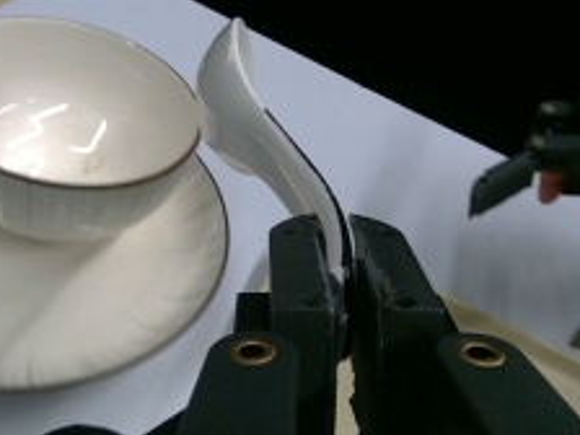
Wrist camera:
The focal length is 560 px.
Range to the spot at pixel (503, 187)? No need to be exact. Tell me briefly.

About 11 inches.

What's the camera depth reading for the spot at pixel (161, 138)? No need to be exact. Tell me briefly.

Roughly 11 inches from the viewpoint.

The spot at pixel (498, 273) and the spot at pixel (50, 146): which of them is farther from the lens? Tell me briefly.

Looks like the spot at pixel (498, 273).

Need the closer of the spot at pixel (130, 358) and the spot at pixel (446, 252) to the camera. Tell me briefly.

That would be the spot at pixel (130, 358).

